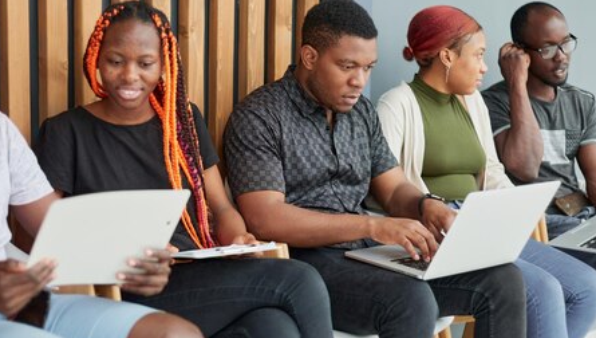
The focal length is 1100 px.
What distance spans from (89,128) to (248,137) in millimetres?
478

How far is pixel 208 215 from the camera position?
299 cm

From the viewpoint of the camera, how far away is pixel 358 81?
3.14 metres

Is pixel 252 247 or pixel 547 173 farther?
pixel 547 173

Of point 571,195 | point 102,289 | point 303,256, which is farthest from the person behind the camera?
point 571,195

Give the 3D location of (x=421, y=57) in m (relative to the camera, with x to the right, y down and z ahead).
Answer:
(0.41, -0.37, 3.65)

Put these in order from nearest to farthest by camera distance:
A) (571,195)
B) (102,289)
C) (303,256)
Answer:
(102,289), (303,256), (571,195)

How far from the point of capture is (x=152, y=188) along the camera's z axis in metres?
2.84

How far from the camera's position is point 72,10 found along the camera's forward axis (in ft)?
9.92

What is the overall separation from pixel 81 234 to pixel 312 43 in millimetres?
1305

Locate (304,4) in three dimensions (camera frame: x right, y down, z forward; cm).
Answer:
(2, -54, 366)

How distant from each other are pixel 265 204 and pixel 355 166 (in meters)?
0.37

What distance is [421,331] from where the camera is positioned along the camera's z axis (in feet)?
9.01

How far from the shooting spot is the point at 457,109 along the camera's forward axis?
3.70m

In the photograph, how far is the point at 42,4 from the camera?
2882mm

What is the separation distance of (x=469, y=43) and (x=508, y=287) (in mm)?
993

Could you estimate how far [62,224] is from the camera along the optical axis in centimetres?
200

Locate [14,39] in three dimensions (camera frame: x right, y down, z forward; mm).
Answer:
(-726, -330, 2806)

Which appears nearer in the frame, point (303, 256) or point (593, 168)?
point (303, 256)

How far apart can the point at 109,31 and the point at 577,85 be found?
8.83 ft

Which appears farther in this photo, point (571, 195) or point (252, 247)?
point (571, 195)

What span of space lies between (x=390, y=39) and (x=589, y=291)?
1197mm

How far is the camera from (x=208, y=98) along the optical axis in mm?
3425
